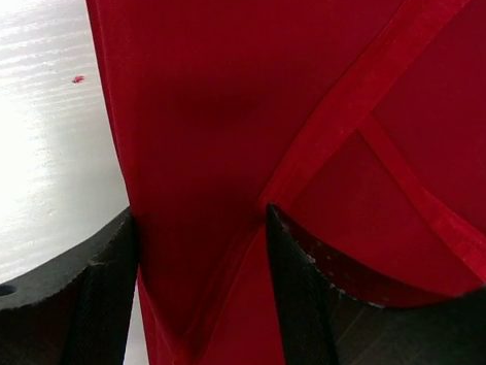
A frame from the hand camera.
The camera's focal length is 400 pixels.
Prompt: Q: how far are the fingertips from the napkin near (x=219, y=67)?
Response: Approx. 0.054 metres.

